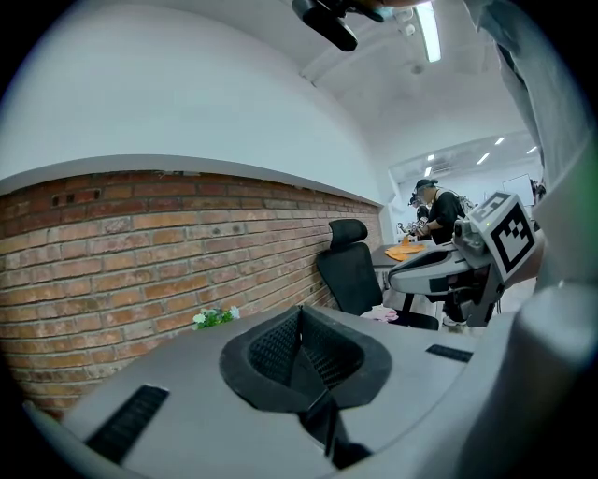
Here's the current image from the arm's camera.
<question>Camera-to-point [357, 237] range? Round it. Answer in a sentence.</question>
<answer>In camera coordinates, point [357, 237] has a depth of 100 cm.</answer>
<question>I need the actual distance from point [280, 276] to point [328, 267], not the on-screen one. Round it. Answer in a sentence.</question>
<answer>A string stretched from point [280, 276] to point [328, 267] would measure 34 cm.</answer>
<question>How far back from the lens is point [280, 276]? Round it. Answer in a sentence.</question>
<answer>Relative to the camera, point [280, 276] sits at a depth of 72 cm.</answer>
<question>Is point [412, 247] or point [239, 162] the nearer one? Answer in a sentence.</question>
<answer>From the camera's viewpoint, the closer of point [412, 247] and point [239, 162] is point [239, 162].</answer>
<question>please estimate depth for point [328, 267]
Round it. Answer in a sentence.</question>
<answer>The camera sees point [328, 267] at a depth of 90 cm.</answer>
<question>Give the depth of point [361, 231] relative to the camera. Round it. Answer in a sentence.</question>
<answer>The image puts point [361, 231] at a depth of 101 cm.</answer>
